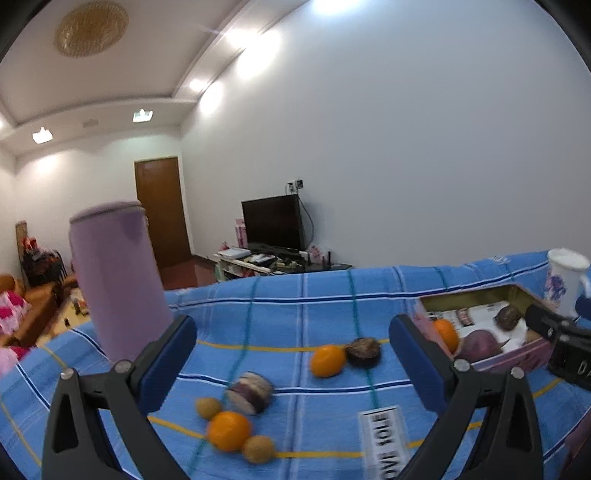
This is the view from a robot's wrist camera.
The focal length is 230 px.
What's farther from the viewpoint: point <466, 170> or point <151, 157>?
point <151, 157>
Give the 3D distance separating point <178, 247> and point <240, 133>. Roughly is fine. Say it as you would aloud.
two hundred sixty-eight centimetres
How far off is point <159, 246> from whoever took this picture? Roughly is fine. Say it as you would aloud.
three hundred seventy-eight centimetres
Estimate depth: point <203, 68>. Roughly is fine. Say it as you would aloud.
two hundred twenty-seven centimetres
